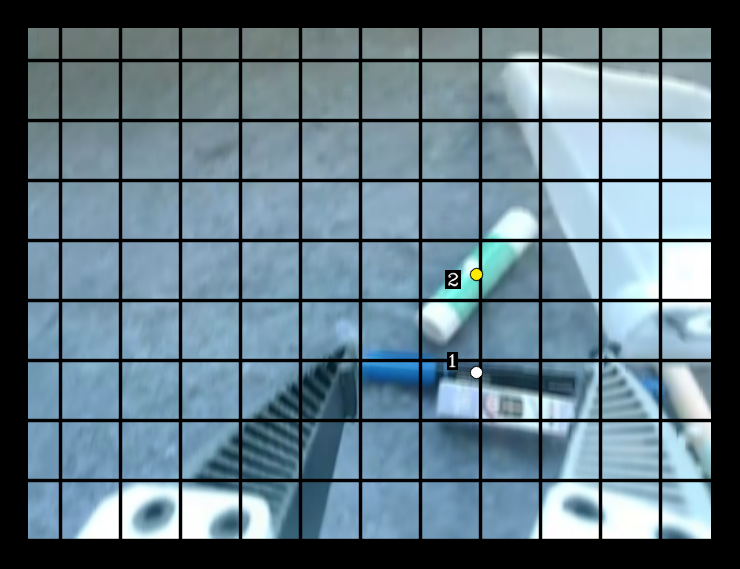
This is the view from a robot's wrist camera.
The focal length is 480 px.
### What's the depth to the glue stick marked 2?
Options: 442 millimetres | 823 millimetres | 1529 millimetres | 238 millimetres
238 millimetres

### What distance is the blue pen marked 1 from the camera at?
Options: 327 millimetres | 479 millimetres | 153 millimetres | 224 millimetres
224 millimetres

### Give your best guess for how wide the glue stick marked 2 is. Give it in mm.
19 millimetres

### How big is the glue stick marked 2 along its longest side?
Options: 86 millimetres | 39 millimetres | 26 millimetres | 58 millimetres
86 millimetres

